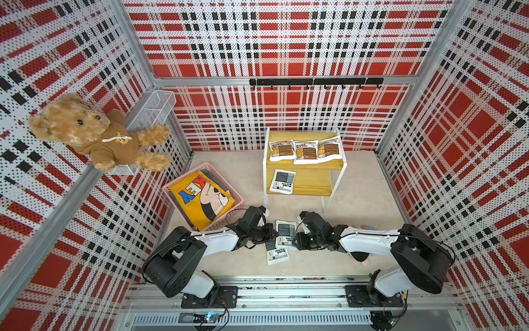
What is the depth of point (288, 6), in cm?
72.3
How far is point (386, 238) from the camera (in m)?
0.51
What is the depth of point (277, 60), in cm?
86.3
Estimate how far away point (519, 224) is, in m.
0.56
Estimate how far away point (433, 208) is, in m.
0.86
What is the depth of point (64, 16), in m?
0.55
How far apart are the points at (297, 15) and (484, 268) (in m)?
1.07
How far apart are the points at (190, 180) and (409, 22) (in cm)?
113.3
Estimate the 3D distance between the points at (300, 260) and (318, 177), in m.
0.37
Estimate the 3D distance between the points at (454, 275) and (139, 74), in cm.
148.8
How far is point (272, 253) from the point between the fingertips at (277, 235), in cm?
7.8
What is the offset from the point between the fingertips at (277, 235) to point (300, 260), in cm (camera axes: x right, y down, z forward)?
9.4, 9.0, -4.4
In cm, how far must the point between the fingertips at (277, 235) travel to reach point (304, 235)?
14.2
